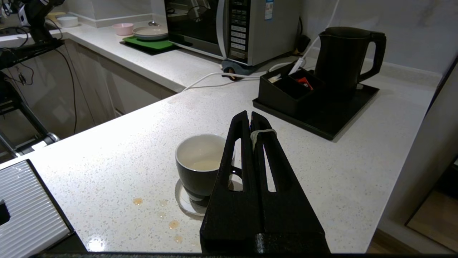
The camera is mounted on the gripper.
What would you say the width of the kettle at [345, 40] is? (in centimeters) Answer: ~17.9 centimeters
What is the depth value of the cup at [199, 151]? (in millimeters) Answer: ~389 millimeters
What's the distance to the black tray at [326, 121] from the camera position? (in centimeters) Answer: ~59.7 centimeters
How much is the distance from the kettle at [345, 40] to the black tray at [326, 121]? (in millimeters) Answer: ~218 millimeters
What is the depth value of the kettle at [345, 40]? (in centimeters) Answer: ~60.6 centimeters
